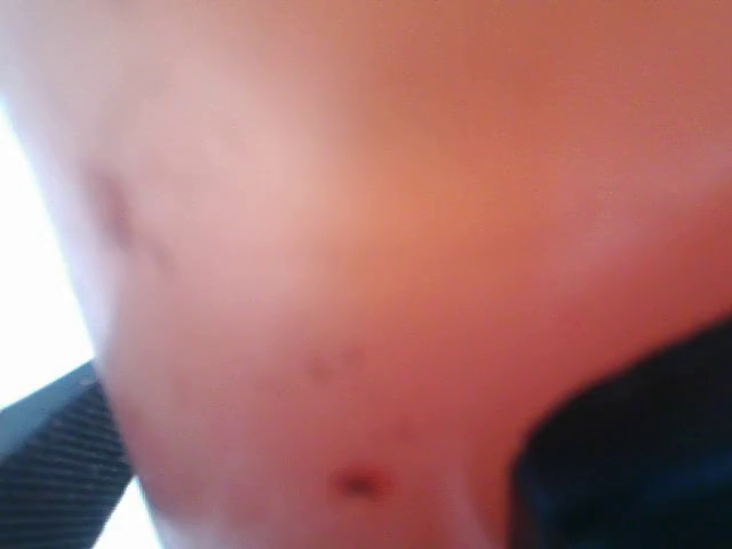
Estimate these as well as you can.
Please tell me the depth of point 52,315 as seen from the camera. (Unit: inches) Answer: 8 inches
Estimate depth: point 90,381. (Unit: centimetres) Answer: 9 centimetres
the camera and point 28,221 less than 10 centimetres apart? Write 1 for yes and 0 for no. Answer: 0
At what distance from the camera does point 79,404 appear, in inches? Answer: 3 inches
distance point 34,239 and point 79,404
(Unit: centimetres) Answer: 18 centimetres
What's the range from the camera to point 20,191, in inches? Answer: 10 inches
